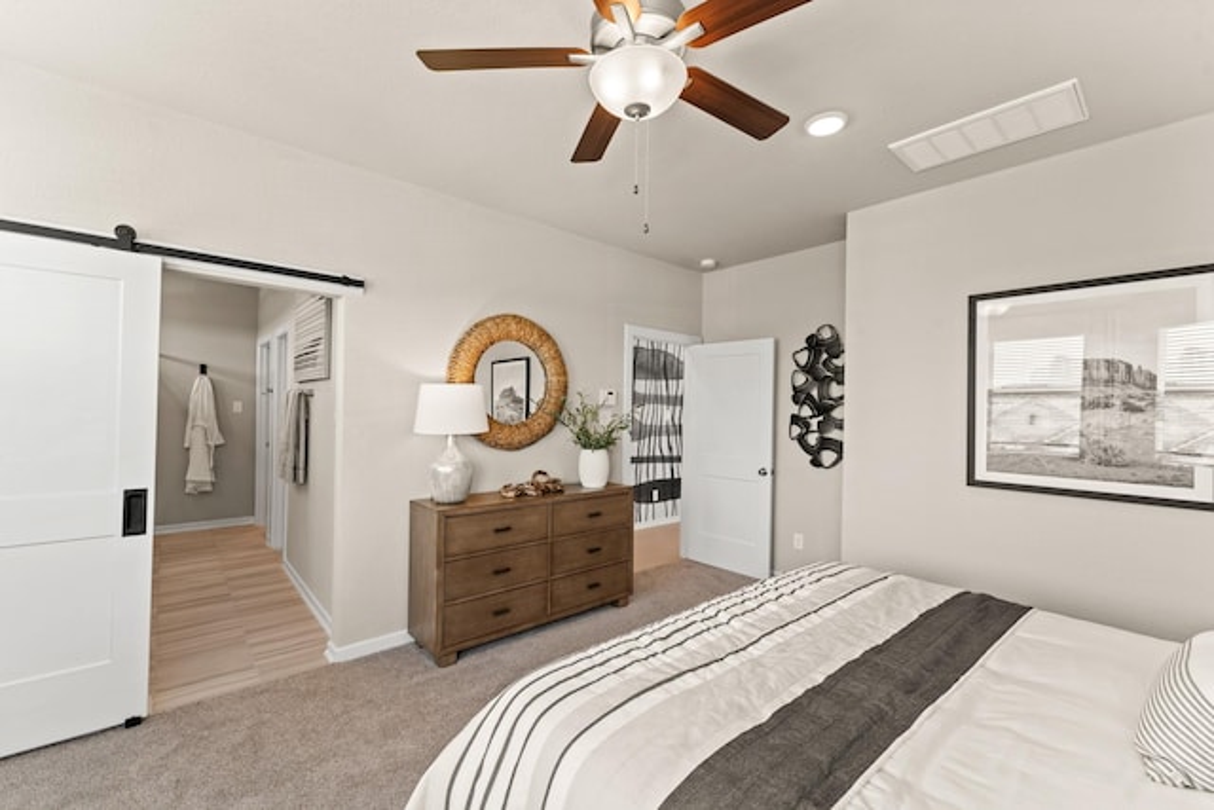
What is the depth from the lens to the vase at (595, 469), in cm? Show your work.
Edges: (593, 449), (593, 490)
Physical size across the line of sight ≈ 28.4 cm
Size in pixels = 490 - 449 = 41 px
Focal length ≈ 530 px
Distance from the camera = focal length · physical size / size in pixels = 530 · 28.4 / 41 = 367.1 cm
